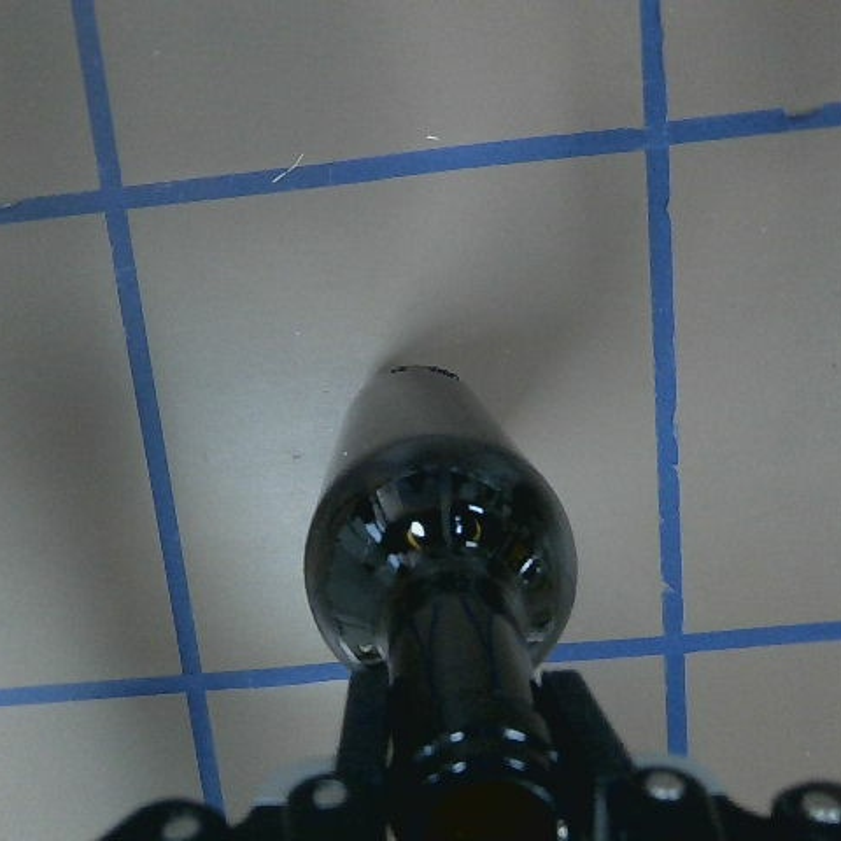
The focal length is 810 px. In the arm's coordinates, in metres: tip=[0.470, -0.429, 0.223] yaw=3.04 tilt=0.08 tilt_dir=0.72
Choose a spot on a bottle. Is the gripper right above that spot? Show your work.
Bottle: at (440, 544)
Going straight down, the gripper lands at: (461, 469)
Offset right in the image: about -0.006 m
Offset up in the image: about 0.023 m, after correcting for the viewing angle (in raw pixels, the point is below the landing spot)
Image right, in the arm's axes = (cos(yaw), sin(yaw)) = (cos(3.04), sin(3.04)) = (-0.995, 0.101)
Image up, in the arm's axes = (-sin(yaw), cos(yaw)) = (-0.101, -0.995)
Move = offset right * image right + offset up * image up = -0.006 * (-0.995, 0.101) + 0.023 * (-0.101, -0.995) = (0.004, -0.023) m
Target = tip + move = (0.470, -0.429) + (0.004, -0.023) = (0.474, -0.452) m
Distance to move = sqrt(0.004^2 + (-0.023)^2) = 0.023 m
Lined up (within 0.02 m)? 0.023 >= 0.02, so no
